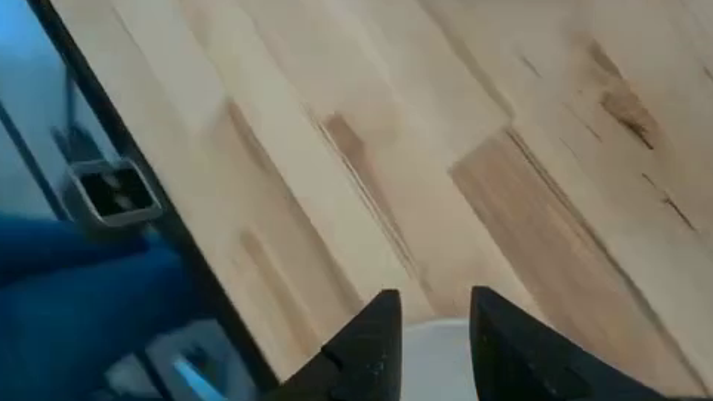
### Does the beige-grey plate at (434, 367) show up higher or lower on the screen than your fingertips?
lower

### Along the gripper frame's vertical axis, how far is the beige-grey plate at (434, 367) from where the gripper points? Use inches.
4.5 in down

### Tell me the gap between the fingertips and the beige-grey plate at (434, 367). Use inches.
6.8 in

